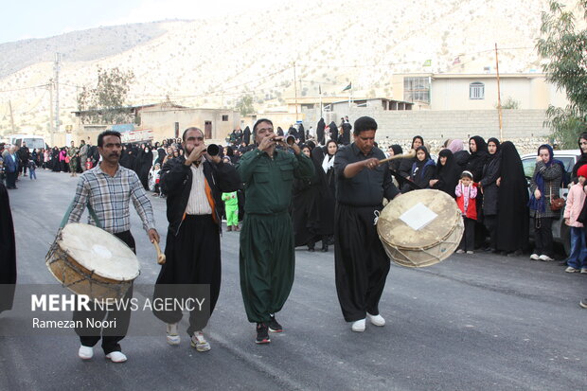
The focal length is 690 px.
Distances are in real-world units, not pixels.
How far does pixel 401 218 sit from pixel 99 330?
2932 millimetres

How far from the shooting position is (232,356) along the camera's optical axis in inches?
232

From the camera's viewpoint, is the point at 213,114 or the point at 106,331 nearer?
the point at 106,331

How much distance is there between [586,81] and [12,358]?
14.5m

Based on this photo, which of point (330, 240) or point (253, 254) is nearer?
point (253, 254)

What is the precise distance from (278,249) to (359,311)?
3.33ft

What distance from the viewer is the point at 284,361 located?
5746 millimetres

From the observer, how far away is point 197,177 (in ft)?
20.2

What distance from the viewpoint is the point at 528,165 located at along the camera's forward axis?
12.4 meters

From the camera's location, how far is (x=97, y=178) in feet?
19.3

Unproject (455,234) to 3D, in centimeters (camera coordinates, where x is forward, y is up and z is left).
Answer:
(651, -37, -153)

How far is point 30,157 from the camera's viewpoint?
34.2 meters

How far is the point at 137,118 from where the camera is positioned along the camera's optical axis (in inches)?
2650

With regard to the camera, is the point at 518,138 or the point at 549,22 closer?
the point at 549,22

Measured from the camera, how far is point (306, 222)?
40.1 feet

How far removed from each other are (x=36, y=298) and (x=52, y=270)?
3.21m

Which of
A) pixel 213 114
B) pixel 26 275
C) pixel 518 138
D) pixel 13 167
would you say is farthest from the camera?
pixel 213 114

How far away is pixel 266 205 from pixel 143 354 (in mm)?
1697

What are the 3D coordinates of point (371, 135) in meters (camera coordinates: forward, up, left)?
(6.66, 0.57, -0.75)

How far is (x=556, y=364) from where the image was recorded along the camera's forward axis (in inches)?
219

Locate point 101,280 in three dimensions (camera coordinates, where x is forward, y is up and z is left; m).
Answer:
(5.16, -0.64, 1.43)

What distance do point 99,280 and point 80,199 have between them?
0.98 meters

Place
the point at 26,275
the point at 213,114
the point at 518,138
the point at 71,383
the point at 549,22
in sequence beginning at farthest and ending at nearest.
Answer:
the point at 213,114
the point at 518,138
the point at 549,22
the point at 26,275
the point at 71,383
